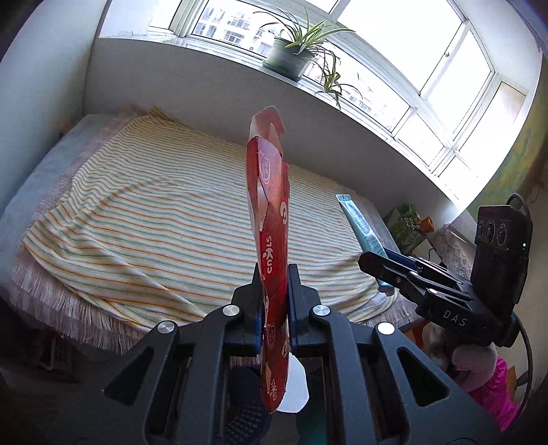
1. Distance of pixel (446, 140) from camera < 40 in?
No.
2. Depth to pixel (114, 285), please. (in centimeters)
Somewhere near 15.1 cm.
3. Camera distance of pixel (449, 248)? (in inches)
About 34.8 in from the camera.
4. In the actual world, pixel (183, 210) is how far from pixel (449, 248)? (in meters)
It comes to 1.288 m.
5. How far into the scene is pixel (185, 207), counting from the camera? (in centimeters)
Close to 26.2 cm.
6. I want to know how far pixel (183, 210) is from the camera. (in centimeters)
About 25.6 cm.
